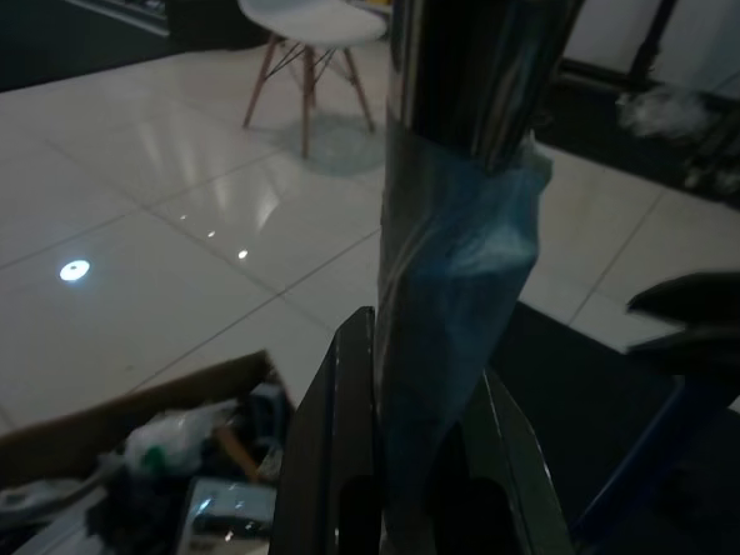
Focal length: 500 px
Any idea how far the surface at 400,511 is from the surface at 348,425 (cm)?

Straight line: 1.6 cm.

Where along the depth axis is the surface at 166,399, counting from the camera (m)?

Looks like 0.700 m.

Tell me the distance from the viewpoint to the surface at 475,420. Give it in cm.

Maybe 7.1 cm.

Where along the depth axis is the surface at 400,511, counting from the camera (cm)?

7.1 cm.

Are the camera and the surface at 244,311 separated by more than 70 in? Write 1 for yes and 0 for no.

0

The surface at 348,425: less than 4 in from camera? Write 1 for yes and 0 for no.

1

